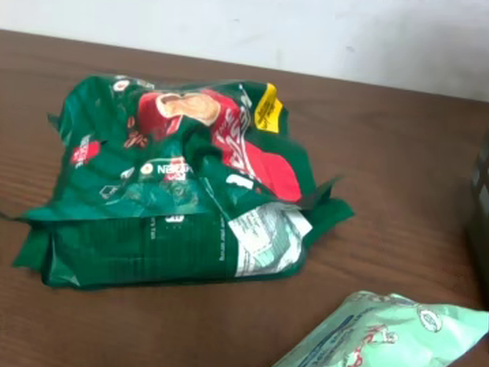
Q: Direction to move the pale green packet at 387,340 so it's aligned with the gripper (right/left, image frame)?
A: left
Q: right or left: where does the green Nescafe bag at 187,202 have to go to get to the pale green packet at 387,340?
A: right
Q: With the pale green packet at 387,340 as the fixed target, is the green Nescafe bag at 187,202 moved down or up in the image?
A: down
